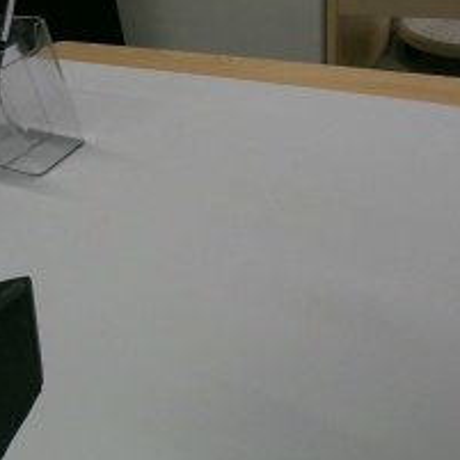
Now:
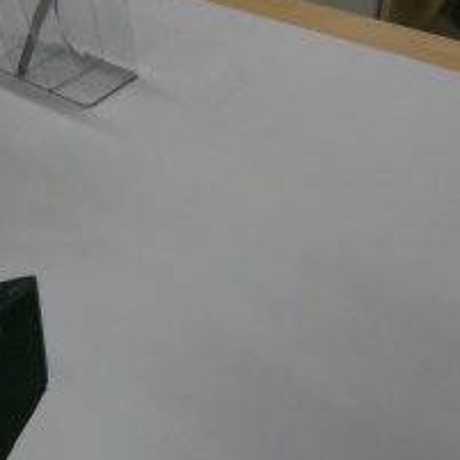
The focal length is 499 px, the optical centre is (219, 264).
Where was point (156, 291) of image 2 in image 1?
[111, 334]
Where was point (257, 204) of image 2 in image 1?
[202, 240]
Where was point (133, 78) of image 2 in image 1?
[81, 145]
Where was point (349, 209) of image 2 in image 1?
[289, 231]
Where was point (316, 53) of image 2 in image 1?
[250, 99]
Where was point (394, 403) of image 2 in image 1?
[346, 404]
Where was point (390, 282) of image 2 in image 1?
[332, 292]
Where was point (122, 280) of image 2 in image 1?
[77, 328]
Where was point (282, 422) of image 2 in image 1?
[238, 438]
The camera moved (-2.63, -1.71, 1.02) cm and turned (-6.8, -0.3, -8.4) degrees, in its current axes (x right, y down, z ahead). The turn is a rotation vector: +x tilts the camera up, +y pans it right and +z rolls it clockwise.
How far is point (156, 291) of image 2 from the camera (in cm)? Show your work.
Same point in image 1: (111, 334)
Lens distortion: small
With the camera's turn undone = (111, 334) rotated by (6.8, 0.3, 8.4) degrees = (110, 258)
Parallax in x = 110 - 156 = -46 px
Pixels from centre = 110 - 219 = -109 px
Depth = (focal length × move right - pixels from centre × move ahead) / parallax = (499 × (-2.63) - (-109) × 1.02) / (-46) = (-1312.37 - (-111.18)) / (-46) = -1201.19 / (-46) = 26.1 cm
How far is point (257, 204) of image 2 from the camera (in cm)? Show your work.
Same point in image 1: (202, 240)
Lens distortion: small
With the camera's turn undone = (202, 240) rotated by (6.8, 0.3, 8.4) degrees = (213, 178)
Parallax in x = 213 - 257 = -44 px
Pixels from centre = 213 - 219 = -6 px
Depth = (focal length × move right - pixels from centre × move ahead) / parallax = (499 × (-2.63) - (-6) × 1.02) / (-44) = (-1312.37 - (-6.12)) / (-44) = -1306.25 / (-44) = 29.7 cm
